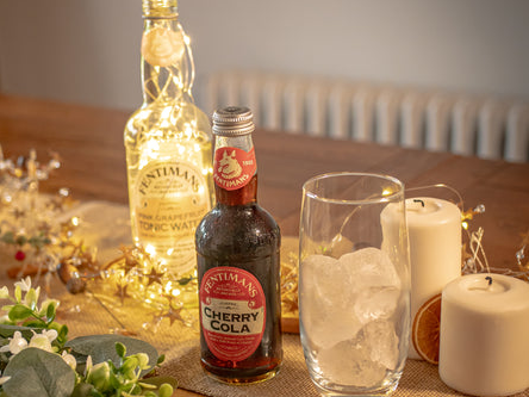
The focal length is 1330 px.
### In the real world, how wide is the dark brown bottle near column 238, row 264, in cm?
approx. 5.7 centimetres

### how big is the dark brown bottle near column 238, row 264 lengthwise
Give it in cm.
approx. 19.4 centimetres

### Which is further into the scene, the drinking glass or the glass bottle with fairy lights near column 167, row 141?
the glass bottle with fairy lights

### What's the overall length of the white pillar candle near column 431, row 248, in cm?
approx. 11.8 centimetres

